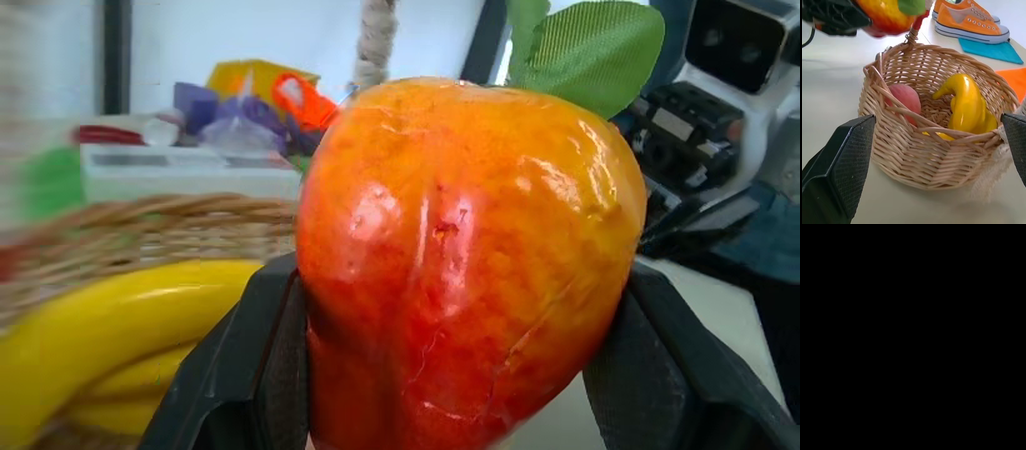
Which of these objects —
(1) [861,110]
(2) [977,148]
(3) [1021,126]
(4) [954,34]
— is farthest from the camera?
(4) [954,34]

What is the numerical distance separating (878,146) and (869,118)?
0.109 meters

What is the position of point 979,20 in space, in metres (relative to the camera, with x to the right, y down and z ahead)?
(0.228, -0.320, 0.630)

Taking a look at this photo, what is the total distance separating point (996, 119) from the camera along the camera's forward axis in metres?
0.251

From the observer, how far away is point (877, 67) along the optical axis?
210 mm

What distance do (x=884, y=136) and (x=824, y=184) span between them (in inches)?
5.03

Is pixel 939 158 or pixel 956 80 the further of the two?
pixel 956 80

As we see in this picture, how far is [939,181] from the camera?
0.191 meters

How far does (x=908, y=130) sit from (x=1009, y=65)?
529 millimetres

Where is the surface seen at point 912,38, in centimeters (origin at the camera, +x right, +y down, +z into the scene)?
(-0.3, -10.3, 25.5)

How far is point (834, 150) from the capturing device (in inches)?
2.52

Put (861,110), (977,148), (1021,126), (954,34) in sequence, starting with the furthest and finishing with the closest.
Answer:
(954,34)
(861,110)
(977,148)
(1021,126)

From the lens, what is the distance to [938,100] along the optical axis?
12.73 inches

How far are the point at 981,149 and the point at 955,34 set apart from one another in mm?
552

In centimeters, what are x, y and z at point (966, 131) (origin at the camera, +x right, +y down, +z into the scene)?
(6.2, 2.3, 21.4)

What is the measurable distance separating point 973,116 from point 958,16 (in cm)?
52.6

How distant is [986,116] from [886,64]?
0.155 m

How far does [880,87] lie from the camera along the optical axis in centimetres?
17.4

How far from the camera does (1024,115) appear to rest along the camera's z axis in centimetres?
14.5

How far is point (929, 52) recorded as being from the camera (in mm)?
280

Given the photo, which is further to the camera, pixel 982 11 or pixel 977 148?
pixel 982 11

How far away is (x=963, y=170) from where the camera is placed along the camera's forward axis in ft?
0.599

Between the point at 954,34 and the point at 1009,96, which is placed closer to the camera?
the point at 1009,96
